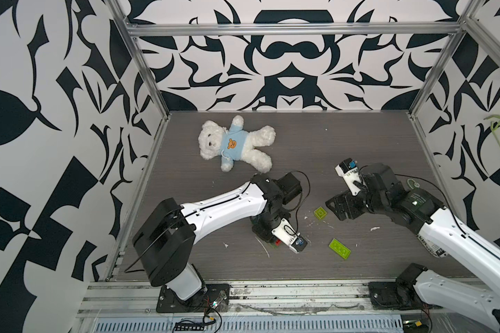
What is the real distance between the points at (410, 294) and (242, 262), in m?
0.473
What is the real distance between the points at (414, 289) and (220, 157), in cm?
74.6
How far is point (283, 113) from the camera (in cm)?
124.5
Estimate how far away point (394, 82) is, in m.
1.160
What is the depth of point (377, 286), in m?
0.771
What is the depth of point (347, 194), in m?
0.676
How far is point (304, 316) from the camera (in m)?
0.729
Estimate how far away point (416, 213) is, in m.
0.515
